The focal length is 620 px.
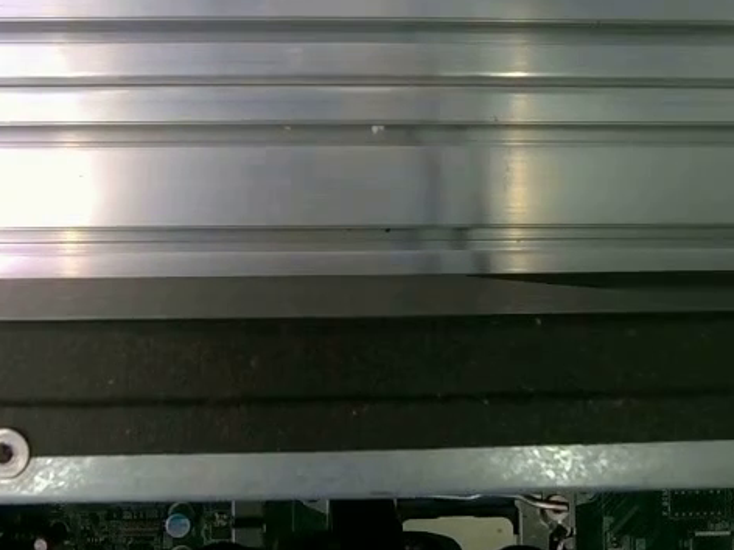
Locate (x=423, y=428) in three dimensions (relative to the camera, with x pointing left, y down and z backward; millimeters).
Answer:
(-6, 15, -63)

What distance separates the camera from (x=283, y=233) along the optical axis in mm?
242

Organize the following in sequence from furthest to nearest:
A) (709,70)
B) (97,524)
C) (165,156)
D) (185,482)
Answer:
(709,70)
(165,156)
(97,524)
(185,482)

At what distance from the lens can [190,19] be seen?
227mm

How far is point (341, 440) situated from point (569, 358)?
24 millimetres

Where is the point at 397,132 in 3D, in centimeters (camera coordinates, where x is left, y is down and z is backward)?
(-1.2, -5.6, -24.3)

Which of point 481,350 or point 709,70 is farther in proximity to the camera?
point 709,70

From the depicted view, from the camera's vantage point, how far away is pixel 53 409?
5.9cm

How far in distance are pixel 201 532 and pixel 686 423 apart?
0.181 m

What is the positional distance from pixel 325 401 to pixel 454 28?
8.36 inches

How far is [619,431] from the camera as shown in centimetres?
6.5

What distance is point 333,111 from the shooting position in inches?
9.37

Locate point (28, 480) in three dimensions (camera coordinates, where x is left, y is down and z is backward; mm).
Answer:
(34, 21, -59)

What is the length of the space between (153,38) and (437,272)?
14.4cm

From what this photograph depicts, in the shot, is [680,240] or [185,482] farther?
[680,240]

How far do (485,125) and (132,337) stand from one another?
210 millimetres

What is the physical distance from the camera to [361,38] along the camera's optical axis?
0.774 feet

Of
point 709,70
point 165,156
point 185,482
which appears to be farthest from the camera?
point 709,70

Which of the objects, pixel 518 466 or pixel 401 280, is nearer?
pixel 518 466

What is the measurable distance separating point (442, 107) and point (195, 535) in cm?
18.0

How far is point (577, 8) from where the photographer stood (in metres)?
0.244

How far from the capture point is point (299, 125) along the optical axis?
0.237 metres

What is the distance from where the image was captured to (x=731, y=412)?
2.62 inches
